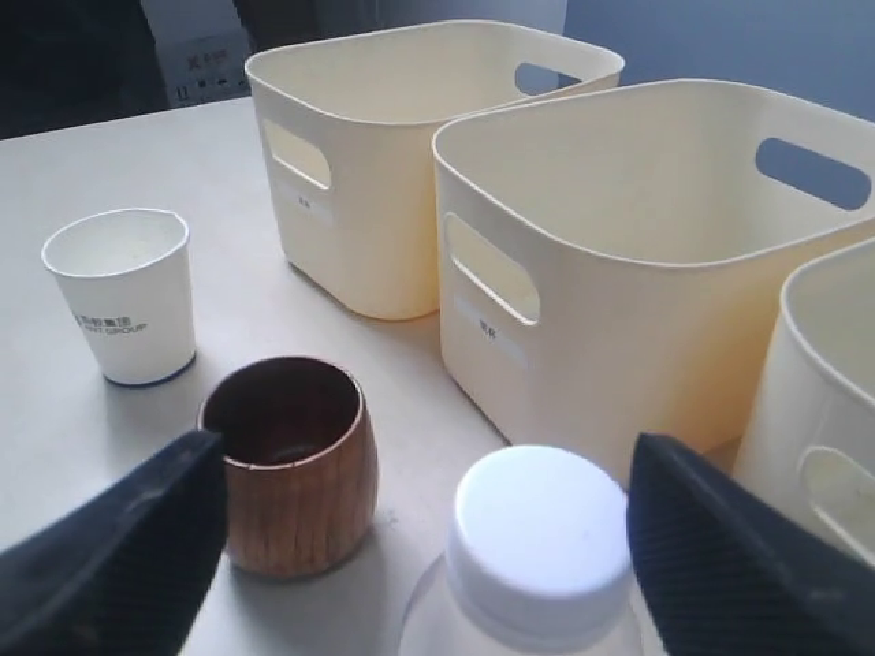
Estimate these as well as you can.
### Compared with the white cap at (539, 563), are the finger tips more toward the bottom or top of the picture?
The finger tips are closer to the top edge than the white cap at (539, 563).

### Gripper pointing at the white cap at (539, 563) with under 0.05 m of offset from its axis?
Yes

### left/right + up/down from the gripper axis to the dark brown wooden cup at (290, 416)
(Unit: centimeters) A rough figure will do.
It's 7 cm left and 9 cm down in the gripper's frame.

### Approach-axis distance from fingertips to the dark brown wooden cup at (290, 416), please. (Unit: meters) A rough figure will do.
0.17 m in the pointing direction.

